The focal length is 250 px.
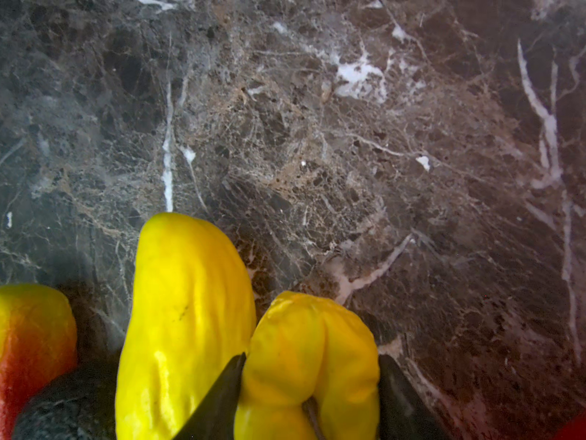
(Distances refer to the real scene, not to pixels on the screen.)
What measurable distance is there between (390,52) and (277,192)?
0.10 metres

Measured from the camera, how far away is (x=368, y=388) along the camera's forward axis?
7.9 centimetres

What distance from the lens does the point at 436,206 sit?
134 mm

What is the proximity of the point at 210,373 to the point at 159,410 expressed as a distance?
0.78 inches

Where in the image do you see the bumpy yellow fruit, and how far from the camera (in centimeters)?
(314,342), 8.2 centimeters

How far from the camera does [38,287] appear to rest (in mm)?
146

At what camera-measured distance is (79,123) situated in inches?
6.63

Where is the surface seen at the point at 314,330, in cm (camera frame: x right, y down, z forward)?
(0.8, 3.5, 8.3)

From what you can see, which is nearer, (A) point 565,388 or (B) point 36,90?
(A) point 565,388

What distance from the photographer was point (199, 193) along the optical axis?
15.3 centimetres

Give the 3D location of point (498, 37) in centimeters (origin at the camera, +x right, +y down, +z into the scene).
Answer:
(12.0, -9.9, 13.8)

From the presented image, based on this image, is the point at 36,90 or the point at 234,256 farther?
the point at 36,90

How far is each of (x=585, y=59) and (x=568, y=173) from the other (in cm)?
6.2

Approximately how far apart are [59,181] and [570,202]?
0.993ft

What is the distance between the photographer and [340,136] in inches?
5.68

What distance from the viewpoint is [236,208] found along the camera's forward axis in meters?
0.15

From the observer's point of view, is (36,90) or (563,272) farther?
(36,90)

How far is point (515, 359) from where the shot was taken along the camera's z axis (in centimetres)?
12.2
